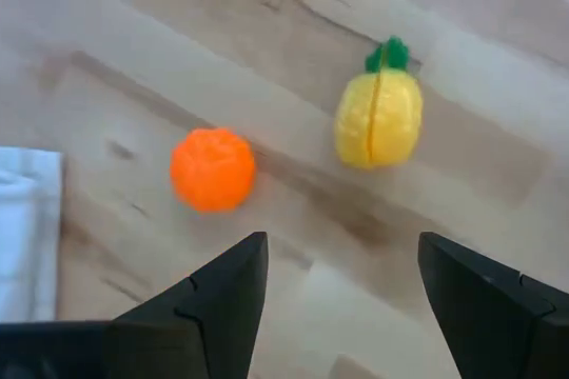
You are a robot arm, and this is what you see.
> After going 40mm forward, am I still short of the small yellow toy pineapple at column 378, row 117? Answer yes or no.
Yes.
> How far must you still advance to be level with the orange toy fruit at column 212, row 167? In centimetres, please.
About 8.7cm.
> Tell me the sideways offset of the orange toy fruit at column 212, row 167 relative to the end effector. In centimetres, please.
Left: 7.1cm.
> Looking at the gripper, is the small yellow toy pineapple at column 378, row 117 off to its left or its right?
Right.
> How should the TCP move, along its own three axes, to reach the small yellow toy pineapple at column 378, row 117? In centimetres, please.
Right: 1.9cm, up: 2.8cm and forward: 8.1cm.
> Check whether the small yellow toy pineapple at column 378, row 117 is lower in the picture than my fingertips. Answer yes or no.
No.
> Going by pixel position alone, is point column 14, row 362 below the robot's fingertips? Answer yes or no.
Yes.
